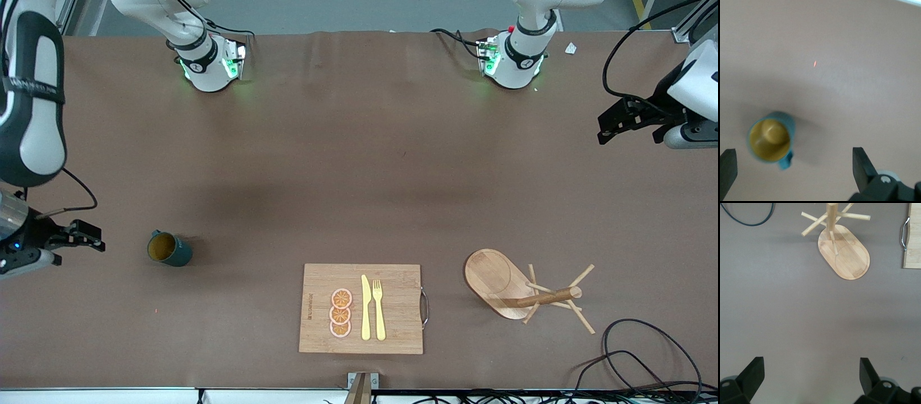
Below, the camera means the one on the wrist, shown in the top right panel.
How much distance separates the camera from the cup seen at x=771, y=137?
43.9 centimetres
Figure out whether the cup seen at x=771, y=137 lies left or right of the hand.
left
